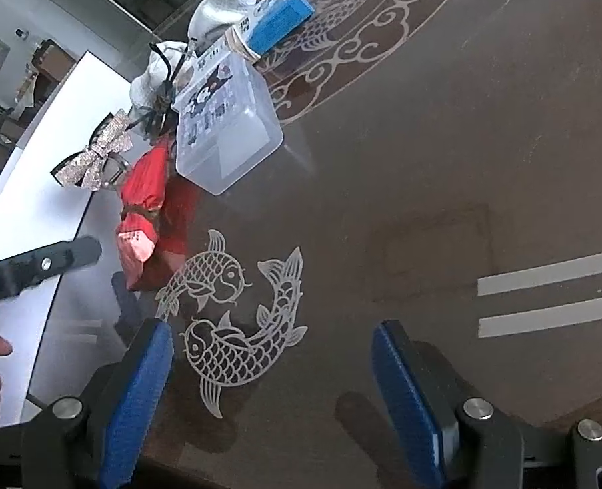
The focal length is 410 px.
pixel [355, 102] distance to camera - 8 inches
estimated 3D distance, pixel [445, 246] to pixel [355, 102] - 4 inches
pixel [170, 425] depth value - 7 inches
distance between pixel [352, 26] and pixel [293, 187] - 5 inches
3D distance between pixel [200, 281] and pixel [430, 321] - 5 inches
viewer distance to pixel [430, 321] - 5 inches
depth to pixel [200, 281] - 9 inches
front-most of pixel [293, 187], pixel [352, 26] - Pixel [293, 187]
